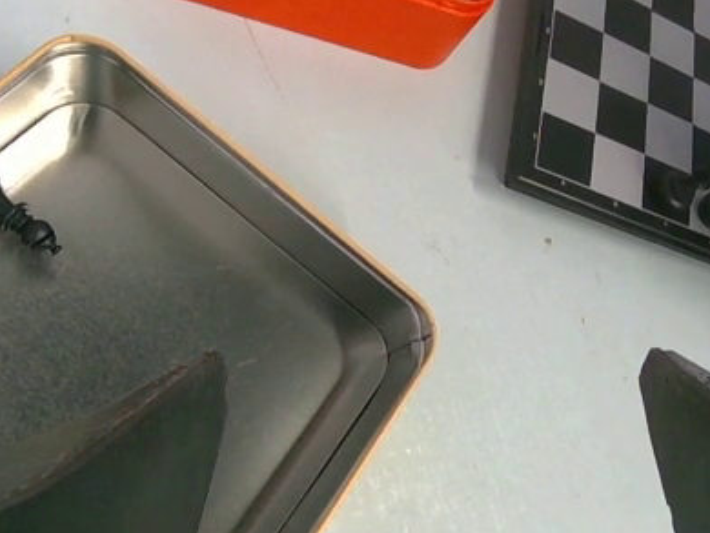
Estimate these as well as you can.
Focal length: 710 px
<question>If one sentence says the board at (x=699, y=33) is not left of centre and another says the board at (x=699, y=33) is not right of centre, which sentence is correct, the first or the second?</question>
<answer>the first</answer>
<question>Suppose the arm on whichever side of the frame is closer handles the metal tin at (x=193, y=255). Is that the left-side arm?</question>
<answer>yes</answer>
